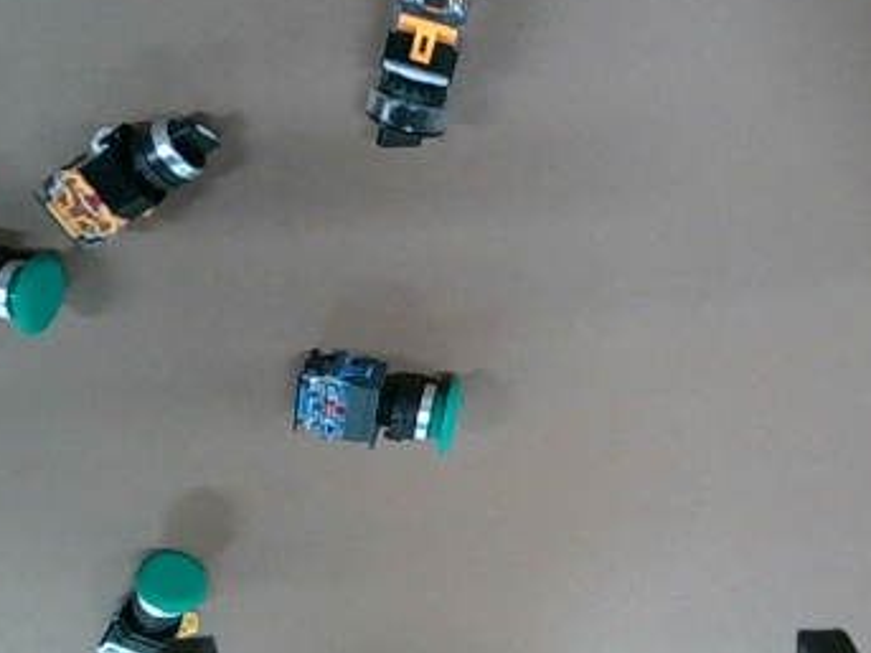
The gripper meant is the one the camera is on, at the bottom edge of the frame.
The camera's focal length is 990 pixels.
Check whether the scattered push-buttons located at (382,405) lies right of the TCP. Reply YES or NO.
Answer:
NO
How far forward, along the gripper's axis, is the scattered push-buttons located at (382,405) from the tips of the jaws? Reply in plain English.
Answer:
0.319 meters more.
